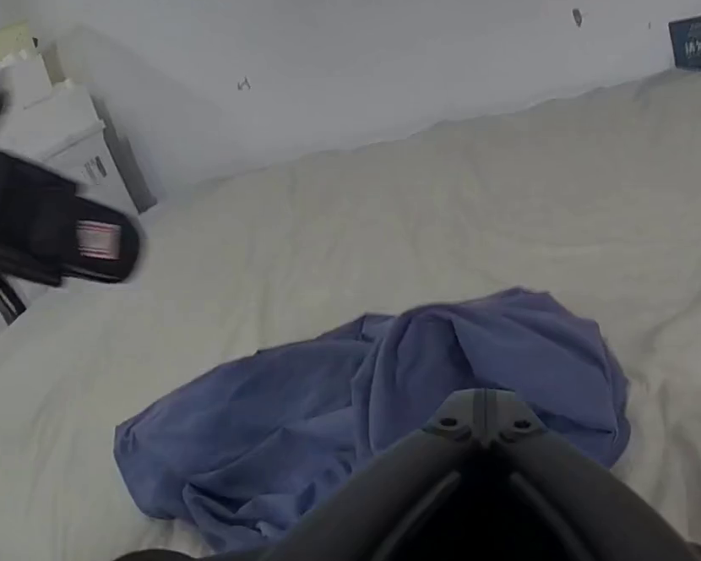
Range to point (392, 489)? 7.9 centimetres
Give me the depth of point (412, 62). 115.2 centimetres
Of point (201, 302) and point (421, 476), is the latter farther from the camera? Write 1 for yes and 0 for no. 0
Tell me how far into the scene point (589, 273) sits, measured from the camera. 43.4 centimetres
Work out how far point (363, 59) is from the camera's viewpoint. 120.1 centimetres
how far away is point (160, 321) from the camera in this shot 75.7 centimetres
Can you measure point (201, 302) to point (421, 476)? 71.7 centimetres
